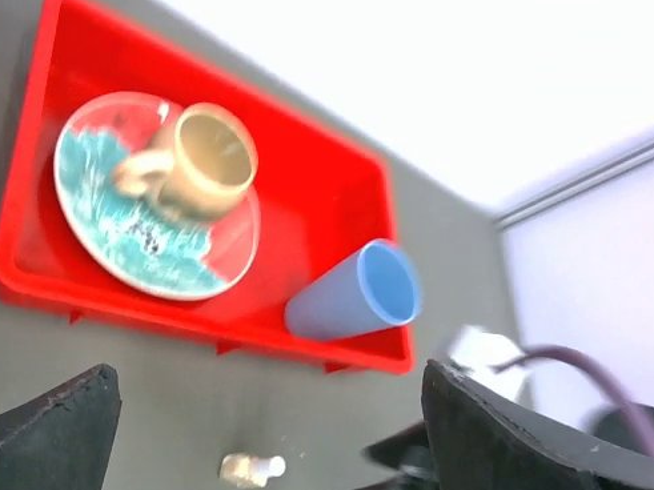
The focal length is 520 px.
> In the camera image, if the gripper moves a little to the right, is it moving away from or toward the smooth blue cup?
toward
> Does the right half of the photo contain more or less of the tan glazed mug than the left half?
less
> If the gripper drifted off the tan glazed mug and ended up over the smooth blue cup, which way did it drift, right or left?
right
